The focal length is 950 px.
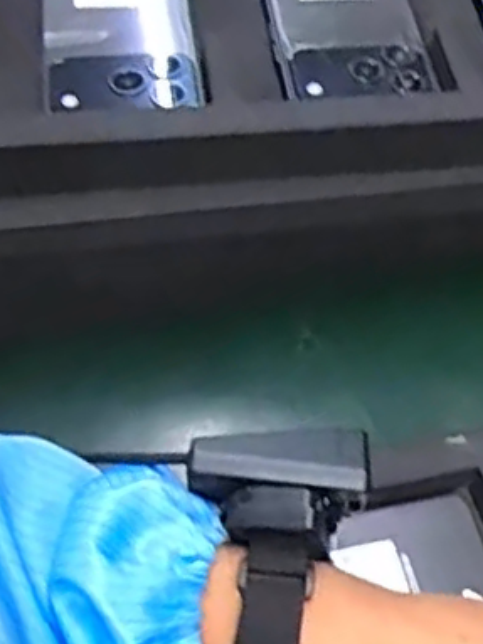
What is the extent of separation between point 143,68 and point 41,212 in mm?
91

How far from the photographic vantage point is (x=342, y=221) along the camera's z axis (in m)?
0.46

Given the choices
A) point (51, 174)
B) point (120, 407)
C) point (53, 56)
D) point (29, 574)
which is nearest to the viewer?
point (29, 574)

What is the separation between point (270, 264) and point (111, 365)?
0.342 ft

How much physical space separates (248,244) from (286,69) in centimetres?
9.2

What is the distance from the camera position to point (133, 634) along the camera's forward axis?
0.31 m

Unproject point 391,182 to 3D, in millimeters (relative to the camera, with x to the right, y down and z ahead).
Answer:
(70, -66, 450)

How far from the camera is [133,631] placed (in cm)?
31.0

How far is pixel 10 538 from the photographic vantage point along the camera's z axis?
0.33 m

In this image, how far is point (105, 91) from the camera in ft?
1.49

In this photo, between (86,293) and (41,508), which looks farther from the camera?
(86,293)

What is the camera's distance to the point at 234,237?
0.46 meters

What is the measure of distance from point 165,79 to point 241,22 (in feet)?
0.21

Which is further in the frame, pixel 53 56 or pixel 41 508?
pixel 53 56

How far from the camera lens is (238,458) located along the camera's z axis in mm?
352

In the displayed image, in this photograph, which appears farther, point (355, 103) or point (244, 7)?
point (244, 7)

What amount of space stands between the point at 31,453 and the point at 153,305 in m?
0.14

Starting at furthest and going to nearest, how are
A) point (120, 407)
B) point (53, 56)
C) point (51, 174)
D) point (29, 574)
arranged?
point (120, 407)
point (53, 56)
point (51, 174)
point (29, 574)

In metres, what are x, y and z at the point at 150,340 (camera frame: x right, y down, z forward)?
(-0.048, 0.010, 0.504)

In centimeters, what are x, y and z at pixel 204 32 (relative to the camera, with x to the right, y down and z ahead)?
(-1.9, -14.6, 48.6)

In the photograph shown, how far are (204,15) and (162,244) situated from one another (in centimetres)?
13.2

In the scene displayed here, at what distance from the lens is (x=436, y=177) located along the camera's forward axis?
0.45 meters

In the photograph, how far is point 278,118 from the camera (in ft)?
1.41
